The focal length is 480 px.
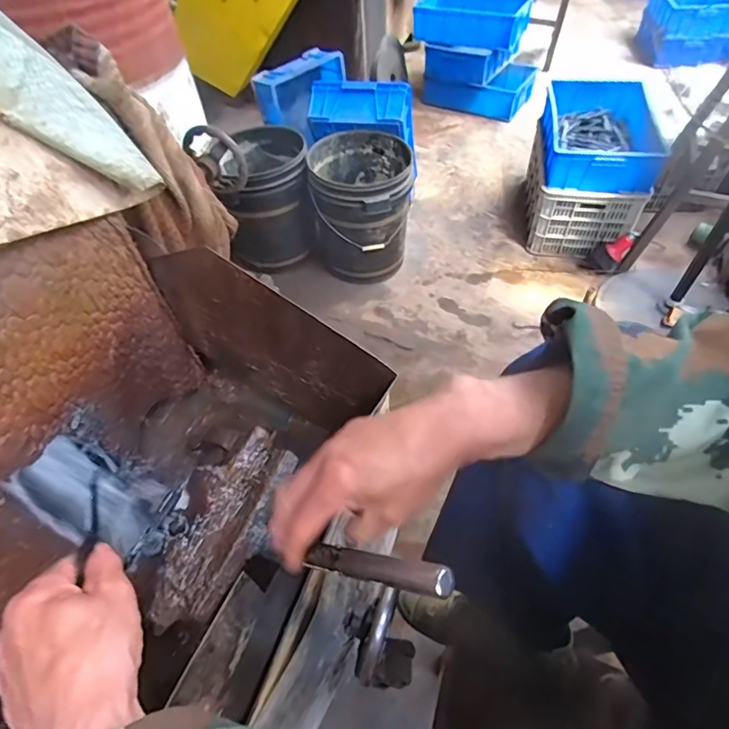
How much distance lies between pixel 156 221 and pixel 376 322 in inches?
48.27

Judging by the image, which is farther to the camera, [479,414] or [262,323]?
[262,323]

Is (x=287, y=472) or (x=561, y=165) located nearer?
(x=287, y=472)

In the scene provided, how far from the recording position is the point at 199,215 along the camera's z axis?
676 mm

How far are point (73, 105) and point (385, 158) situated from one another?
1.577 m

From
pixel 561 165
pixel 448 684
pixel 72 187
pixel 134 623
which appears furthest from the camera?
pixel 561 165

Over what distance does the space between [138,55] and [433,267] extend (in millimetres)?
1260

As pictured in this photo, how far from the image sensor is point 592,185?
170.9cm

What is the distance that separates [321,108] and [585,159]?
97.4 cm

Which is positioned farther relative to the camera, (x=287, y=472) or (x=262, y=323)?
(x=262, y=323)

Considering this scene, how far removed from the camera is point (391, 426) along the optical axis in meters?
0.327

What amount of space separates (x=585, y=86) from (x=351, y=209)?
1.224 metres

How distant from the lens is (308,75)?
215.2 centimetres

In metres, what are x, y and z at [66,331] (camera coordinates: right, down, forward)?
(-0.302, -0.033, 0.488)

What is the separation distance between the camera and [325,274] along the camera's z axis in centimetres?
194.3

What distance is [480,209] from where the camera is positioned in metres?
2.252

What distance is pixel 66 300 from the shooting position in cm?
47.8

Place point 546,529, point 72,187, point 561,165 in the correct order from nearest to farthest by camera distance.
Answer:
1. point 546,529
2. point 72,187
3. point 561,165

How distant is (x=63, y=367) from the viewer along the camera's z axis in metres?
0.486

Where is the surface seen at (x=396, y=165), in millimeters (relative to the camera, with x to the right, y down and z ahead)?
(125, -783, 1889)

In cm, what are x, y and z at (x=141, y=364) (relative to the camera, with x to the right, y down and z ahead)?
(-28.0, 0.0, 60.4)

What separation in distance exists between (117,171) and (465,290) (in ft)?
5.171

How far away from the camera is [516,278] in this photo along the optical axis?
1929mm
